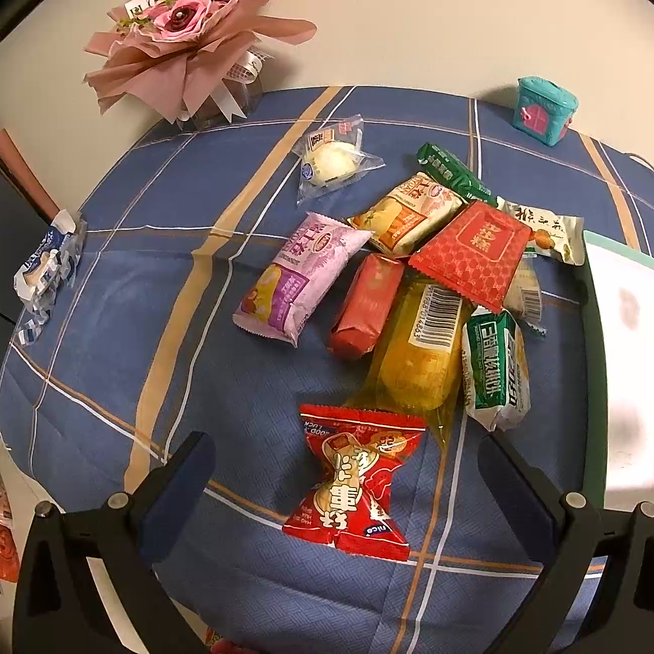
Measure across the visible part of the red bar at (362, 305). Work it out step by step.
Real span ≈ 2.7 cm
Endpoints: (345, 298), (387, 316)
Span in the image = √((387 - 345)² + (316 - 298)²) = 46 px
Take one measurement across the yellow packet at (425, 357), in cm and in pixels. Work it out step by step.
Real span ≈ 5.0 cm
Endpoints: (380, 337), (461, 373)
Span in the image = √((461 - 380)² + (373 - 337)²) = 89 px
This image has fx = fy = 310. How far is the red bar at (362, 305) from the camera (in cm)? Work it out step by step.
Depth = focal length × real span / span in the image = 310 × 2.7 / 46 = 18.2 cm
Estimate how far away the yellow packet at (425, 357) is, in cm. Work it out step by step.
Depth = focal length × real span / span in the image = 310 × 5.0 / 89 = 17.4 cm
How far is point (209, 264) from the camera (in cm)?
25.4
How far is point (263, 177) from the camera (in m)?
0.297
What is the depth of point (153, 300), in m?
0.249
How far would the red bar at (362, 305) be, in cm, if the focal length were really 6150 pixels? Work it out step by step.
Depth = focal length × real span / span in the image = 6150 × 2.7 / 46 = 361.0 cm
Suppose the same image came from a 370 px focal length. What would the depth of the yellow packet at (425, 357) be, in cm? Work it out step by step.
Depth = focal length × real span / span in the image = 370 × 5.0 / 89 = 20.8 cm
